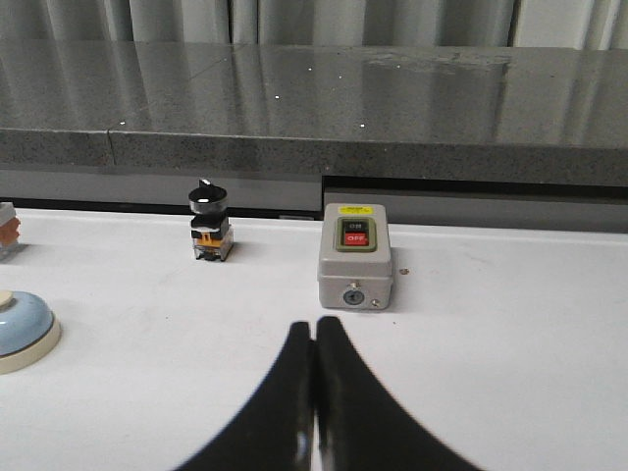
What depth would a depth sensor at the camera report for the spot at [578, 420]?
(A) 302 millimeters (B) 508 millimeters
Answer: (A)
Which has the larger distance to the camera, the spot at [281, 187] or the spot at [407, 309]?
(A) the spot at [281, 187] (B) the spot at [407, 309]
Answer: (A)
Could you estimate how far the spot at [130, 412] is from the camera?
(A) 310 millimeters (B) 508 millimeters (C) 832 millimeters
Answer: (A)
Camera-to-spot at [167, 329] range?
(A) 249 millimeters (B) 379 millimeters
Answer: (B)
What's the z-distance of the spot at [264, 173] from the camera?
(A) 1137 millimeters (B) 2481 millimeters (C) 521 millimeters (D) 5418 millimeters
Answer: (C)
